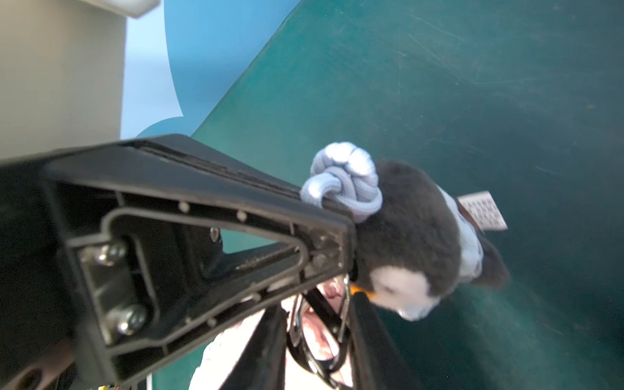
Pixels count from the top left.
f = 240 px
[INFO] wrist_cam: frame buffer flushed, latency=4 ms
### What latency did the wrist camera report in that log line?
The reported latency was 4 ms.

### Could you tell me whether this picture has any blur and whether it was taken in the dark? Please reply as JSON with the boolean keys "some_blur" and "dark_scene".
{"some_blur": true, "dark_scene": false}

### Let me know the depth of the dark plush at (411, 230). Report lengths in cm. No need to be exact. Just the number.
10

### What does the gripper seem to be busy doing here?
It seems to be picking up or handling a small plush toy.

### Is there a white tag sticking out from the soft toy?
Yes, there is.

